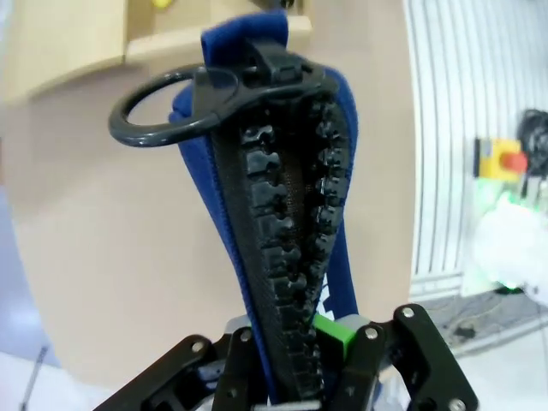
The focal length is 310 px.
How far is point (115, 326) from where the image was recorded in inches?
15.97

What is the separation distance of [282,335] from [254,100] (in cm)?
6.2

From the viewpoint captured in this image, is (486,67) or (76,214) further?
(486,67)

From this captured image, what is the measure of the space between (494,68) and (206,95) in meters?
0.637

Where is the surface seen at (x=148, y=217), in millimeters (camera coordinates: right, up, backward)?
(-159, -9, -369)

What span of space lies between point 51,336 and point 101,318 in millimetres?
141

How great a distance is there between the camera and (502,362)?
1.314 metres

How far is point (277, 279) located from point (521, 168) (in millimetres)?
528

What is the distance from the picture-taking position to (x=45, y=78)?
25.2cm

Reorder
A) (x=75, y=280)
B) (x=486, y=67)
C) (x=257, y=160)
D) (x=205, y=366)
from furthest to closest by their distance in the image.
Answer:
(x=486, y=67) > (x=75, y=280) > (x=205, y=366) > (x=257, y=160)

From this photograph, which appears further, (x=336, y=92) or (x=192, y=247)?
(x=192, y=247)

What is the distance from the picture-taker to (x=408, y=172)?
363 millimetres

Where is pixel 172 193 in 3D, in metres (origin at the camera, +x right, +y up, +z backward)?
(-0.125, 0.020, -0.363)

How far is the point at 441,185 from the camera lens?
1.657 feet

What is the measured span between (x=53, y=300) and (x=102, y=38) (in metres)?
0.398

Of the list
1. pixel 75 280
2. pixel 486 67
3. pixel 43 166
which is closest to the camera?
pixel 43 166

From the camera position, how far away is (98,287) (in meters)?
0.390

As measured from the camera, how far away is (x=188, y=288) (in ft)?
1.284

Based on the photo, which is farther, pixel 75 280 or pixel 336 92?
pixel 75 280

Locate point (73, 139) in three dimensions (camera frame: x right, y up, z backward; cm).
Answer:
(-26.7, 9.4, -34.3)

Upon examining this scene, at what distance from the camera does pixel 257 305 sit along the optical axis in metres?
0.081

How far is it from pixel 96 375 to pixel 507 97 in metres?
0.937

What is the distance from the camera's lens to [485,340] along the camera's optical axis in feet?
4.975
